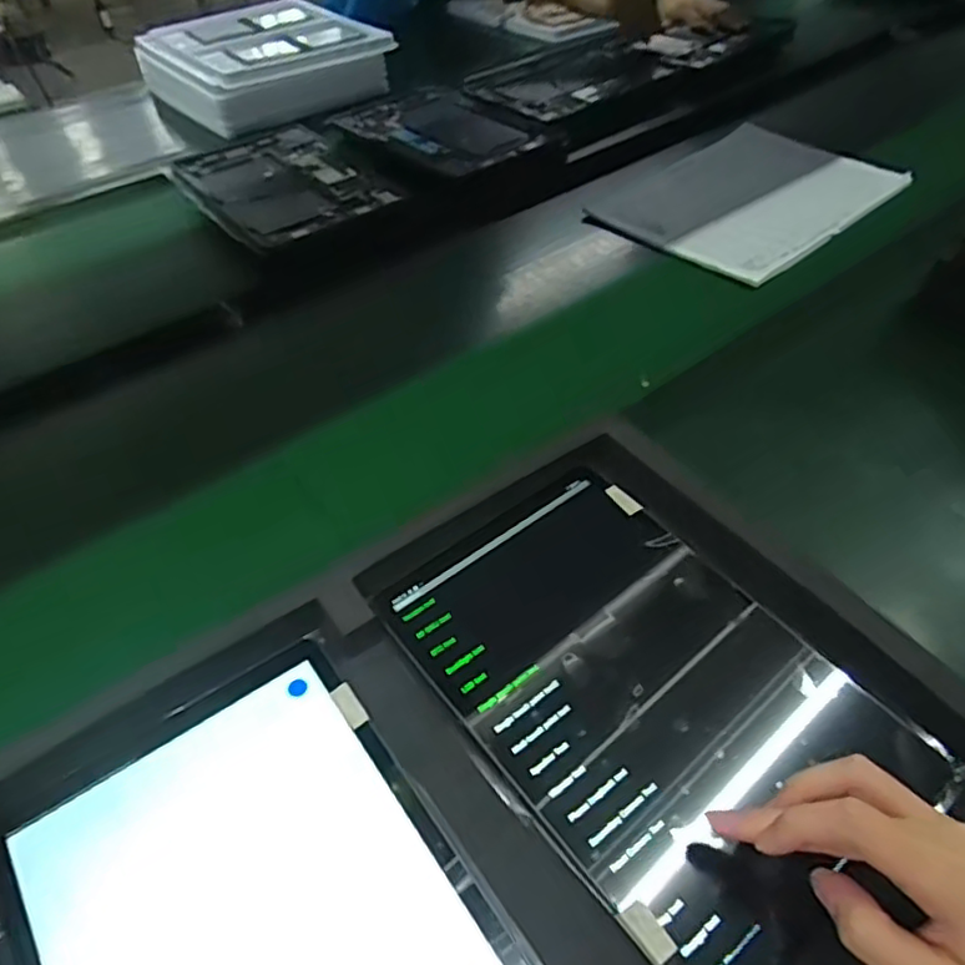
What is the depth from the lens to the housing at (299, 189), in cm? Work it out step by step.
Opposite edges: (169, 171), (402, 199)
True size across the line of sight: about 24.9 cm
Size in pixels = sqrt((402 - 169)^2 + (199 - 171)^2) = 235 px
Focal length: about 740 px
Depth = focal length * true size / size in pixels = 740 * 24.9 / 235 = 78.4 cm
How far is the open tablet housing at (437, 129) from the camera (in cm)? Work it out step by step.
Opposite edges: (330, 121), (546, 144)
True size across the line of sight: about 25.3 cm
Size in pixels = sqrt((546 - 330)^2 + (144 - 121)^2) = 217 px
Depth = focal length * true size / size in pixels = 740 * 25.3 / 217 = 86.3 cm
